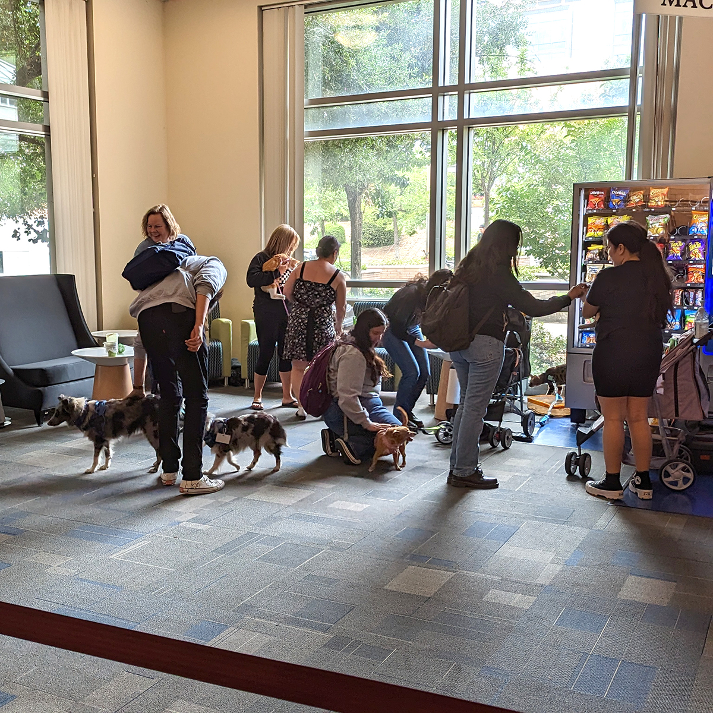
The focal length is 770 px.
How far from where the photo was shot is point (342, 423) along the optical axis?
16.4 ft

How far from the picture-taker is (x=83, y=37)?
25.3ft

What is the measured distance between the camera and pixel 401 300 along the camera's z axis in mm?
5621

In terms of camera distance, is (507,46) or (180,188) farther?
(180,188)

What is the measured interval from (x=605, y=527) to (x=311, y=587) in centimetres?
159

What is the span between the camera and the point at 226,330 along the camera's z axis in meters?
7.86

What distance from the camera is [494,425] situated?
605 cm

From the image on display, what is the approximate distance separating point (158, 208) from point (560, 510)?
8.68ft

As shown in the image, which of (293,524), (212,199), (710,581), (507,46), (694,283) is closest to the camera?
(710,581)

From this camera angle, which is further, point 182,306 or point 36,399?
point 36,399

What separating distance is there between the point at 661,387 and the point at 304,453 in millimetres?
2298

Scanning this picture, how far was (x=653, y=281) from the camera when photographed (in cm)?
397

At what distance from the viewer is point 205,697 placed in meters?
2.26

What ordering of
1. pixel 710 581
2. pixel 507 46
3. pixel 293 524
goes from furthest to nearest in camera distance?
1. pixel 507 46
2. pixel 293 524
3. pixel 710 581

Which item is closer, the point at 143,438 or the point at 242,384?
the point at 143,438

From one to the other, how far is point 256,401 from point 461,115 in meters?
3.42

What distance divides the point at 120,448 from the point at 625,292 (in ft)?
11.3

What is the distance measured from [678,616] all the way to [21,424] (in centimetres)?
510

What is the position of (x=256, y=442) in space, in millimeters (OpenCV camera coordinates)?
(-597, 515, 4617)

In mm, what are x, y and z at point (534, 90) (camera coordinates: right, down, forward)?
(1655, -2473, 7207)

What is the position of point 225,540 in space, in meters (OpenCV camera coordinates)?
(-0.60, 0.84, 3.55)

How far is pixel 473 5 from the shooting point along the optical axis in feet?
24.2

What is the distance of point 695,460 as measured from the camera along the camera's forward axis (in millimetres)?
4801
